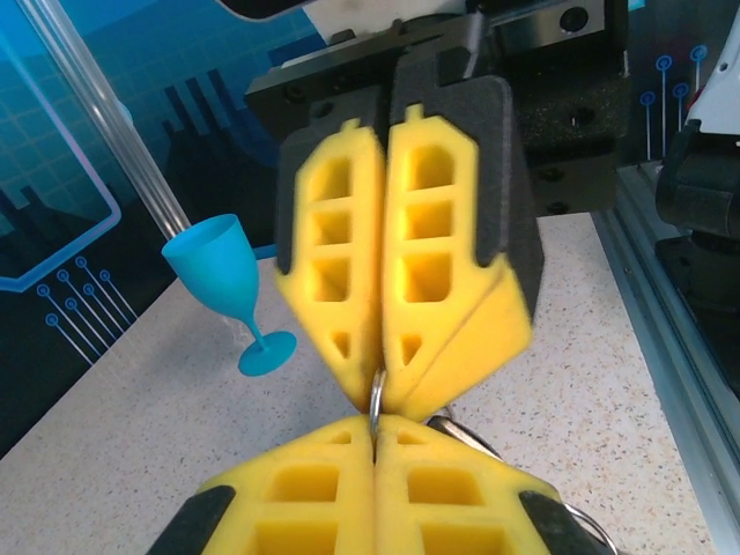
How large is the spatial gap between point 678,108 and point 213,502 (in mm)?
699

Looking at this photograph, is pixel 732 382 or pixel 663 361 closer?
pixel 732 382

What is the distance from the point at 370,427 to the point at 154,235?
0.838 meters

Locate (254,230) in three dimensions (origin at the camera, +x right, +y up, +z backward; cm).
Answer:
(-21.3, 8.6, -83.4)

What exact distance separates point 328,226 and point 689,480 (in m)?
0.300

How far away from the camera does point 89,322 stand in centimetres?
67.9

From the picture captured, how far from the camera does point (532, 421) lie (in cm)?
34.3

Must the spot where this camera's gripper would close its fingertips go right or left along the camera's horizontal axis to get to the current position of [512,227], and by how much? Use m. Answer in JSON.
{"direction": "right", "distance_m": 0.026}

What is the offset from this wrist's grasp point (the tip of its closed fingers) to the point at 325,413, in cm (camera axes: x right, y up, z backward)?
(-4.3, -9.4, -33.1)

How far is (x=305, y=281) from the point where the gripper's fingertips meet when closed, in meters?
0.038

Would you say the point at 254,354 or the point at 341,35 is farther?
the point at 254,354

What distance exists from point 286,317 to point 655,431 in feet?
1.383

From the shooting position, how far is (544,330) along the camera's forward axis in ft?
1.372

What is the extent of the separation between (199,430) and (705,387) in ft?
1.473

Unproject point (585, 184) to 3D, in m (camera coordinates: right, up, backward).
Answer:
(0.062, 0.026, -0.128)

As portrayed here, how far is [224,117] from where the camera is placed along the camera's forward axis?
71.7 cm

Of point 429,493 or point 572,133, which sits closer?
point 429,493

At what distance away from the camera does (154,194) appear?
79.8cm

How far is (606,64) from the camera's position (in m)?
0.109

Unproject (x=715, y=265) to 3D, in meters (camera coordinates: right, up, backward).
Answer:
(0.263, 0.009, -0.339)

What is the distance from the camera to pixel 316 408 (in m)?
0.434

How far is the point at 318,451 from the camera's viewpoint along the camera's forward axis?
7.5cm

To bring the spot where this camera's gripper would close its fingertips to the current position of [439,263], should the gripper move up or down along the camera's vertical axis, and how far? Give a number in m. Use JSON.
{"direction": "up", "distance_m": 0.037}

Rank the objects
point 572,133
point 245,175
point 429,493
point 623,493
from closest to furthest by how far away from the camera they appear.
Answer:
point 429,493, point 572,133, point 623,493, point 245,175

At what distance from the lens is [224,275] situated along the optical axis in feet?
1.459

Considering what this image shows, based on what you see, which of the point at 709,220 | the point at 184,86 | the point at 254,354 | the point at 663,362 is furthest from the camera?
the point at 184,86

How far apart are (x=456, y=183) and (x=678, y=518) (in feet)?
0.929
